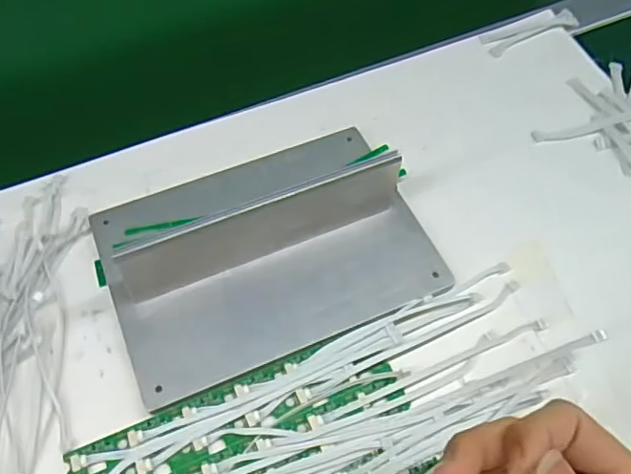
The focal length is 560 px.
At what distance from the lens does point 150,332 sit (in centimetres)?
32.6

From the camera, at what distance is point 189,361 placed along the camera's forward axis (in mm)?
320

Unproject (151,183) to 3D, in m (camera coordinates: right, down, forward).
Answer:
(-0.117, -0.038, 0.392)

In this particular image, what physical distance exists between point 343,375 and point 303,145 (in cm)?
17.2

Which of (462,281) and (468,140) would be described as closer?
(462,281)

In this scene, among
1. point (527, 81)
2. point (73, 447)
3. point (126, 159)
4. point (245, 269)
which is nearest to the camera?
point (73, 447)

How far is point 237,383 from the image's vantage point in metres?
0.318

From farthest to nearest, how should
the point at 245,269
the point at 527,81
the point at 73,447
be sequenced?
1. the point at 527,81
2. the point at 245,269
3. the point at 73,447

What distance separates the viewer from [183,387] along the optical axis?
0.312m

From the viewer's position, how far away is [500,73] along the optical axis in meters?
0.459

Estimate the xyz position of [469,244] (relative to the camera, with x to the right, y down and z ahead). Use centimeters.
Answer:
(10.2, 0.5, 37.6)

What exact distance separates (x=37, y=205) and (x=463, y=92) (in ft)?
1.071

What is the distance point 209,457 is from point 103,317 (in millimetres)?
109

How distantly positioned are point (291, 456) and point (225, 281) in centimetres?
11.0

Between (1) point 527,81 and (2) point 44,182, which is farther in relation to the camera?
(1) point 527,81

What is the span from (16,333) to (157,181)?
0.136m

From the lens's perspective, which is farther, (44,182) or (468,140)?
(468,140)

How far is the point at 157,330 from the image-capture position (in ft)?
1.074

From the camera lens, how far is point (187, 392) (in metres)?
0.312

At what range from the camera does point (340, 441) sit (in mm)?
303

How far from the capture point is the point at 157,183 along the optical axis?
1.286 feet

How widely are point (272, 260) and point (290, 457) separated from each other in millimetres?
116

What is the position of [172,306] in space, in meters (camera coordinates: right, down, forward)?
(-0.087, 0.042, 0.336)
